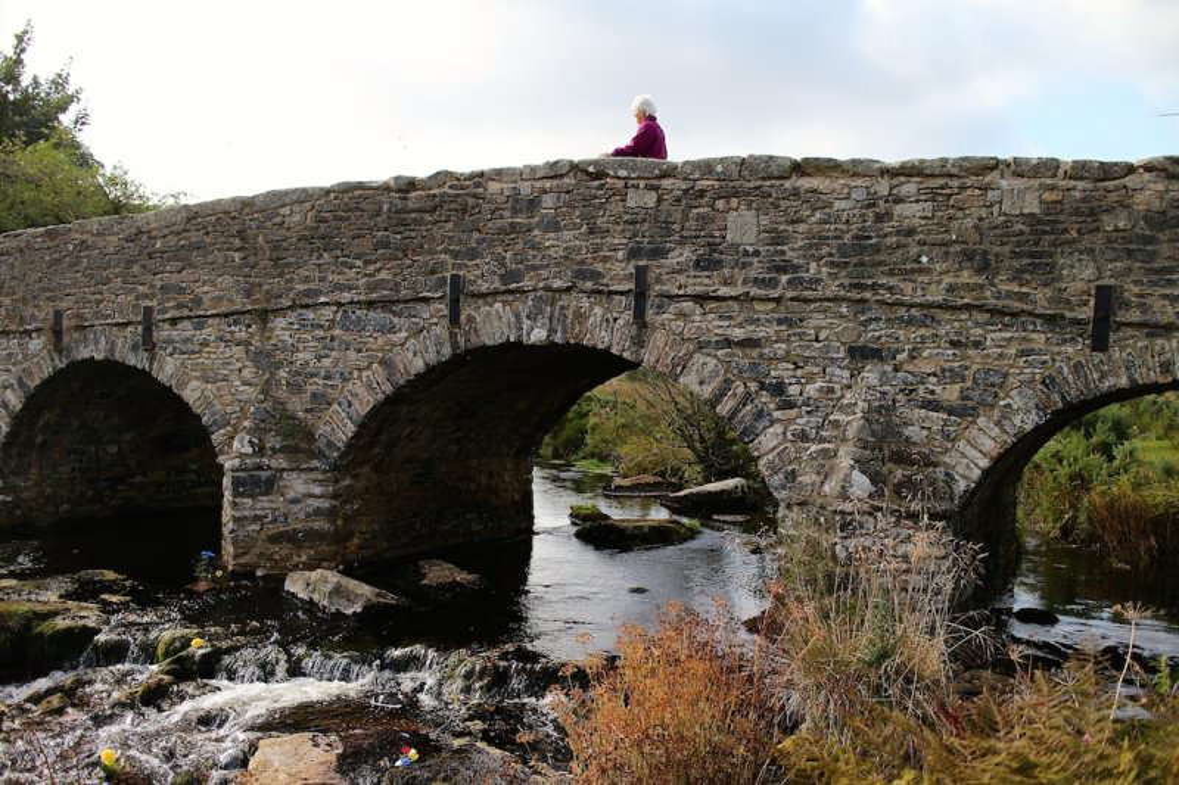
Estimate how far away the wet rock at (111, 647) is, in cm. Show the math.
Edge pixels: (91, 648), (130, 648)
Actual size ≈ 31.1 cm
Apparent size = 130 − 91 = 39 px
Focal length ≈ 980 px
Depth = focal length × actual size ÷ apparent size = 980 × 31.1 ÷ 39 = 781.5 cm
